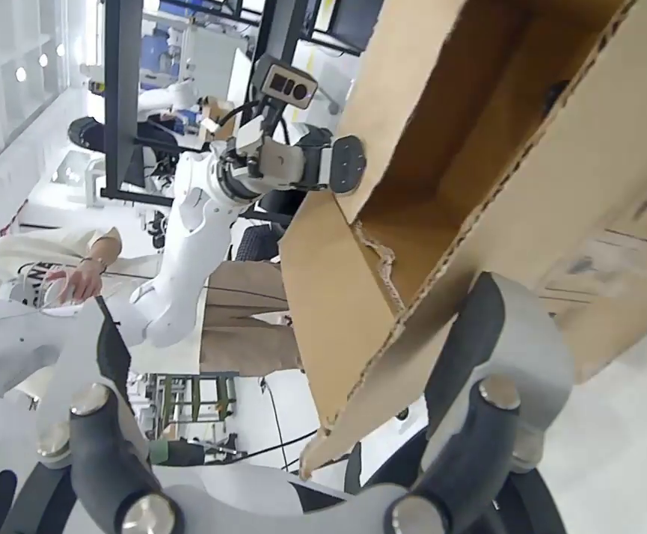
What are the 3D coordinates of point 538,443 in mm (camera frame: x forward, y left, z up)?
(78, -46, -38)

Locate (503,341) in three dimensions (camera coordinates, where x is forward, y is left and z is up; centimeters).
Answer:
(8.0, -3.9, -1.7)

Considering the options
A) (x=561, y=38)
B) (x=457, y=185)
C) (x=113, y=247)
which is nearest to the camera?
(x=561, y=38)

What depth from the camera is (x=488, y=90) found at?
1.351 feet

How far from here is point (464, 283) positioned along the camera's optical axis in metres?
0.12

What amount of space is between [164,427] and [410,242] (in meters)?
2.97

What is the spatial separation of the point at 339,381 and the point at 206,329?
0.81 m

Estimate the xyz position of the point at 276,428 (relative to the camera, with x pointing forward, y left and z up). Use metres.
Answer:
(2.267, 0.300, -1.025)

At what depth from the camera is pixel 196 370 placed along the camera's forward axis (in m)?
0.99

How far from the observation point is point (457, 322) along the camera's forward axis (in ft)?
0.33

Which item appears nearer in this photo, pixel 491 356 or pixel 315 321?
pixel 491 356

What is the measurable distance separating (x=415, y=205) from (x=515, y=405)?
1.310 ft

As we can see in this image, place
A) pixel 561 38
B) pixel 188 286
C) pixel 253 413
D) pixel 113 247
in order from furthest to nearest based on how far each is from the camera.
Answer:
1. pixel 253 413
2. pixel 113 247
3. pixel 188 286
4. pixel 561 38

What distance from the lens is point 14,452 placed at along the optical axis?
12.91 inches

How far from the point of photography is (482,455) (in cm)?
6.7

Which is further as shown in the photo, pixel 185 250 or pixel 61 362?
pixel 185 250

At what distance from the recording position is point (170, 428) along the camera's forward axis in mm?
2747

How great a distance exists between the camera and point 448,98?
412mm

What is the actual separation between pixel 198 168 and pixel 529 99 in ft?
1.27

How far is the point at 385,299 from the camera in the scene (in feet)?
0.97

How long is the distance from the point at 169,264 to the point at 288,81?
34.2 centimetres

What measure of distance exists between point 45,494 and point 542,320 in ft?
0.37

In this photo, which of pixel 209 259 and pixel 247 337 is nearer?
pixel 209 259
